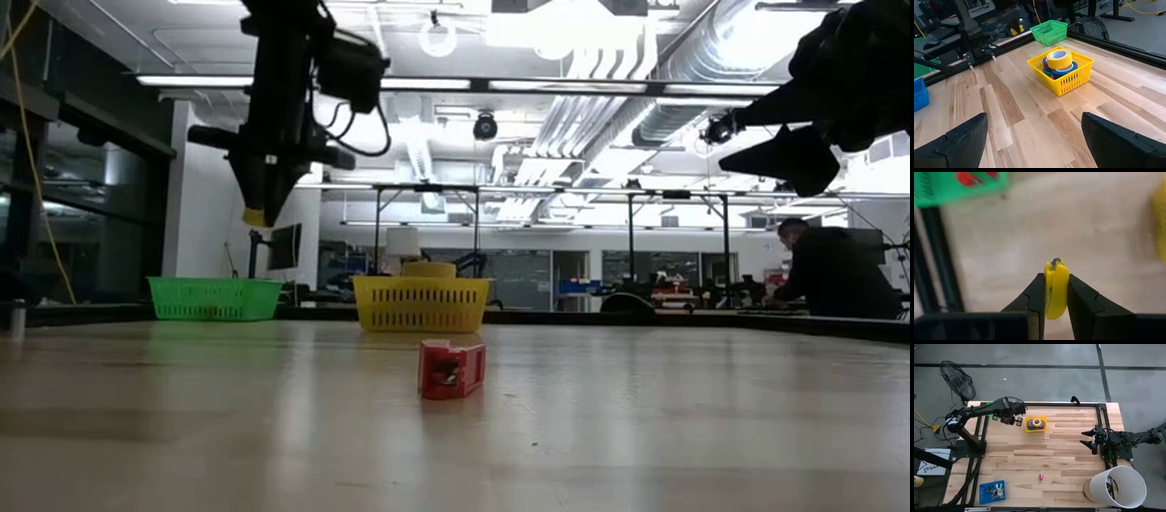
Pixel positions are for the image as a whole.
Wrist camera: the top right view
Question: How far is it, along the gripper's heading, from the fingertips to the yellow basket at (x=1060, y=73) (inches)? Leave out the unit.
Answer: 10.9

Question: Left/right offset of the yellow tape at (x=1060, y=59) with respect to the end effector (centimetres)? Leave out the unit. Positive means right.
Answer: 7.9

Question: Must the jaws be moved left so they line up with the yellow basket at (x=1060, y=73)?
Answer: No.

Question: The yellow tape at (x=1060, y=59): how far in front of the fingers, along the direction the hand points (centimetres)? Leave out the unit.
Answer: 29.0

